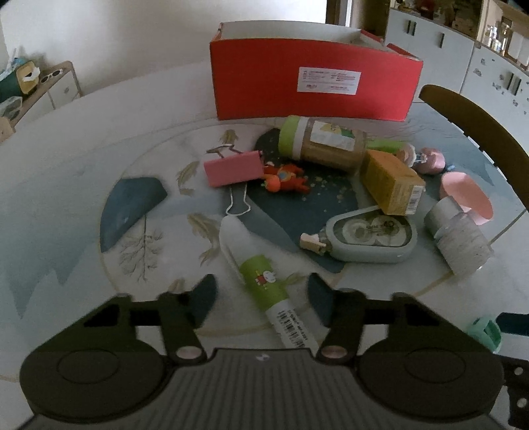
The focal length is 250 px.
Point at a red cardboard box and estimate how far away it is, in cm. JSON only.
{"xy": [268, 67], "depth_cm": 23.6}
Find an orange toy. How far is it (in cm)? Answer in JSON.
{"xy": [283, 178], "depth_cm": 20.5}
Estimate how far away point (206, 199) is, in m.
0.209
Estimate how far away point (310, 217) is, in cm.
19.6
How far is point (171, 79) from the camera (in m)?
0.412
